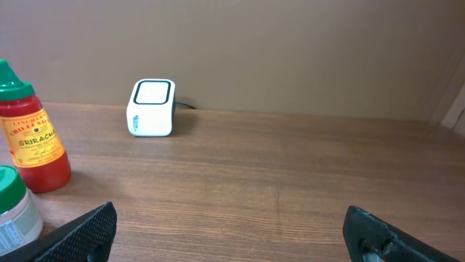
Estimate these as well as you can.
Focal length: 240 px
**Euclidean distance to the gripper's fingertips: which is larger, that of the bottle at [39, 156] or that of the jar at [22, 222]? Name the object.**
the bottle

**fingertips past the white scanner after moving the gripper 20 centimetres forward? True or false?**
false

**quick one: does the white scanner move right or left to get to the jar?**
left

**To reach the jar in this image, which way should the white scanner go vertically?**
down

